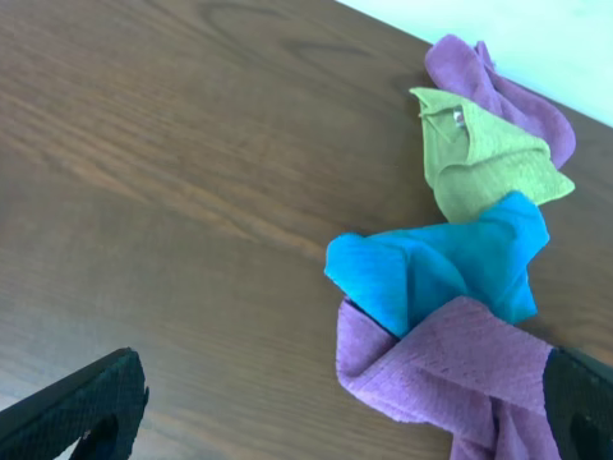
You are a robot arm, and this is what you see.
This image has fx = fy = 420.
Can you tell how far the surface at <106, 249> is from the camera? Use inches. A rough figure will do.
14 in

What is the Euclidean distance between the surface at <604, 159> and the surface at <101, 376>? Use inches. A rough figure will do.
26 in

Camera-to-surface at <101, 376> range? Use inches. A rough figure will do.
3 in

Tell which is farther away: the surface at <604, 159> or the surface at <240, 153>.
the surface at <604, 159>

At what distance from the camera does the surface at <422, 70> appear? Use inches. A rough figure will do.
21 in

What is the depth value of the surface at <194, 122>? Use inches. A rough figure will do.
17 in

